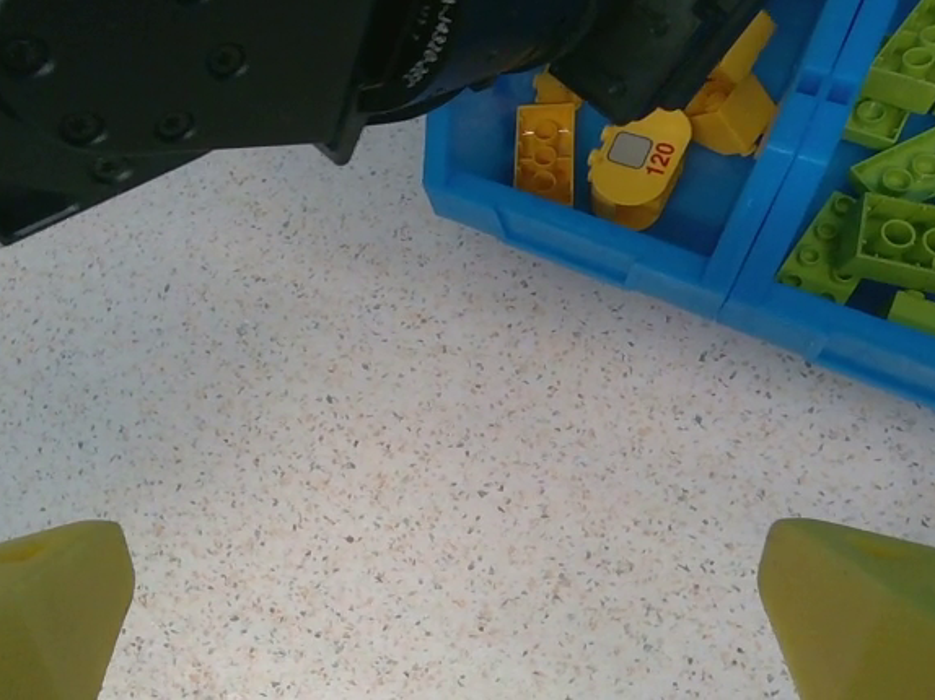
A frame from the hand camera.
### how far ahead of the gripper tips is the blue tray near (686, 261) along its axis
192 millimeters

### how far ahead of the gripper tips is the lime green brick near (914, 170) along its axis
241 millimeters

### does the tool need to go right to center on the blue tray near (686, 261)
yes

### Is the lime green brick near (914, 170) leftward or rightward of the gripper?
right

